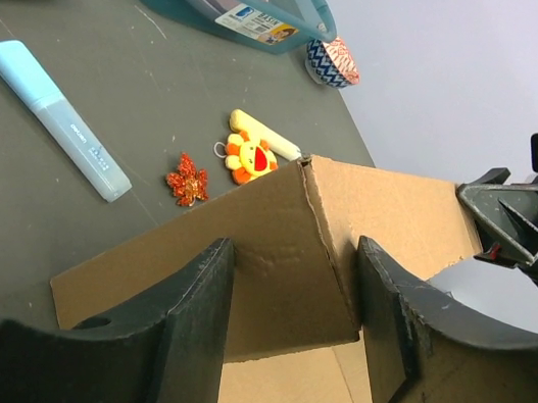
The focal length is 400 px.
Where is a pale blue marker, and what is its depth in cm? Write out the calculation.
Pixel: (14, 62)
Endpoints: (47, 128), (72, 107)
Size in the image = sqrt((72 - 47)^2 + (128 - 107)^2) = 33 px
Physical size ≈ 2.1 cm
Depth = focal length * physical size / size in the image = 400 * 2.1 / 33 = 25.5 cm
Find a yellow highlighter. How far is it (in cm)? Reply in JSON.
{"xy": [241, 121], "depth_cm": 42.1}
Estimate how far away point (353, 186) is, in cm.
15.7
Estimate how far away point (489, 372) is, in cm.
4.9
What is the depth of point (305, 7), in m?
0.634
